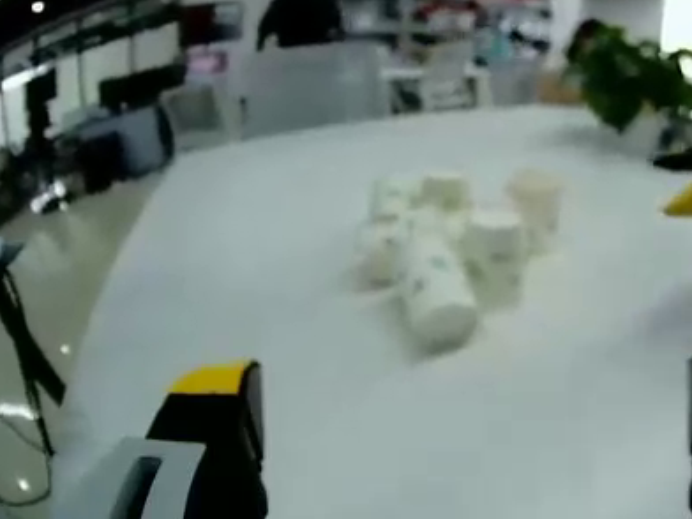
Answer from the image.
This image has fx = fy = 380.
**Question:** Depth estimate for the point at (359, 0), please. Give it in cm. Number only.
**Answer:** 428.3

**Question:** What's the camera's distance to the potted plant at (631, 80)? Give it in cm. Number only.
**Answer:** 54.3

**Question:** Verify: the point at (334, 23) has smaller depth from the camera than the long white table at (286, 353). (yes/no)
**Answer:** No.

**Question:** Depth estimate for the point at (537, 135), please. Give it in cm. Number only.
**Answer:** 84.4

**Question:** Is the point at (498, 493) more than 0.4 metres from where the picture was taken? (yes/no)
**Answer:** No.

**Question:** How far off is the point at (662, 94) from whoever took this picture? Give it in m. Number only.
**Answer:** 0.531

